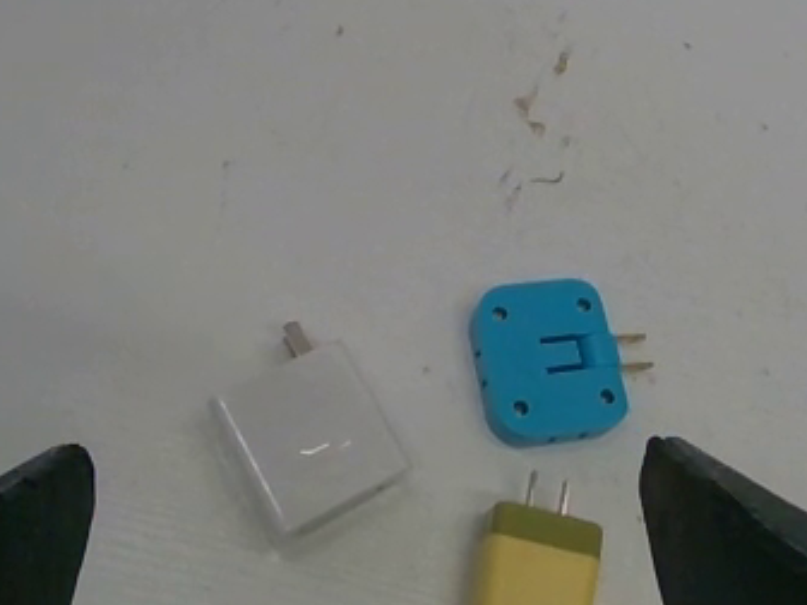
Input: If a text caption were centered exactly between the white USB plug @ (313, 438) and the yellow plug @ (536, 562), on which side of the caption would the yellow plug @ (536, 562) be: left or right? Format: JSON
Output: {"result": "right"}
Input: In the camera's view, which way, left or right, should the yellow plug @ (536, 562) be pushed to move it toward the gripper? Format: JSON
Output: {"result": "left"}
